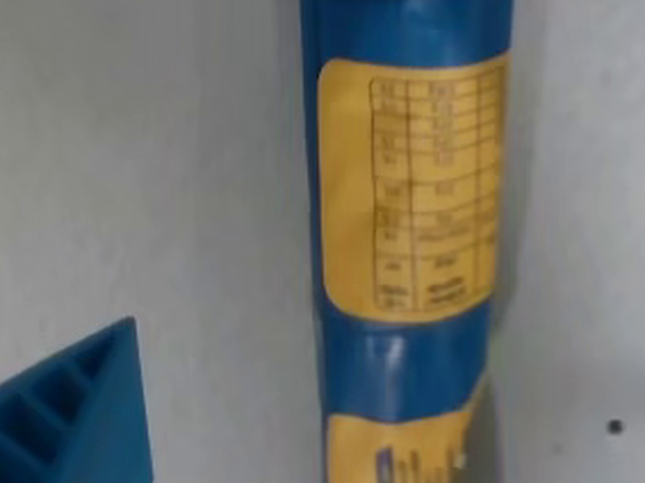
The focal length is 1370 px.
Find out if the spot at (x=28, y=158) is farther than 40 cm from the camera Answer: No
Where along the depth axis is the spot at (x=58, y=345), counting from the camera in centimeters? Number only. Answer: 29.9
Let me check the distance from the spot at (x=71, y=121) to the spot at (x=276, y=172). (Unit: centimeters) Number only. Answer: 4.1
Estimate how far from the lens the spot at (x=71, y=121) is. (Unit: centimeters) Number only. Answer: 27.9
